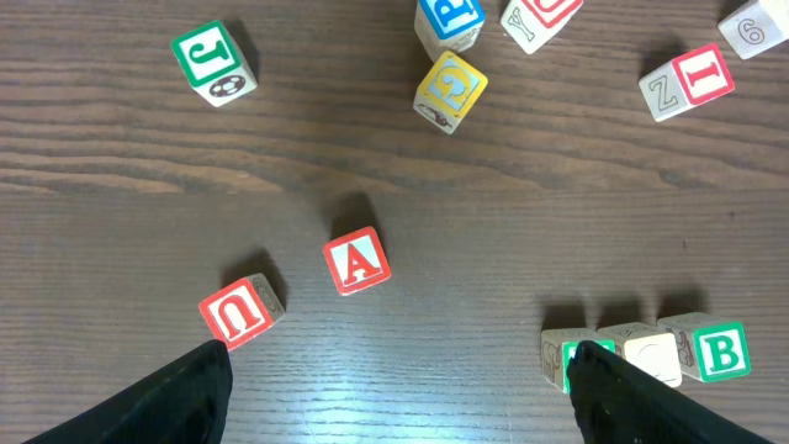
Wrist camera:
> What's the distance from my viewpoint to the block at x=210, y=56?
21.6 centimetres.
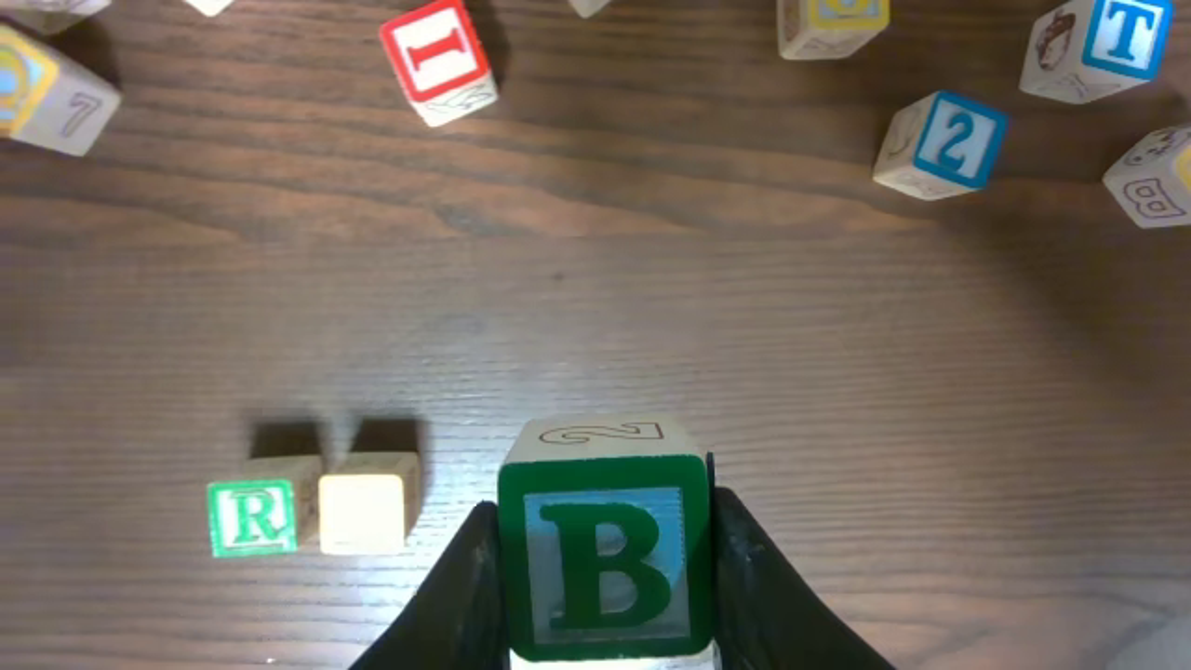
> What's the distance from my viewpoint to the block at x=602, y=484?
8.4 centimetres.
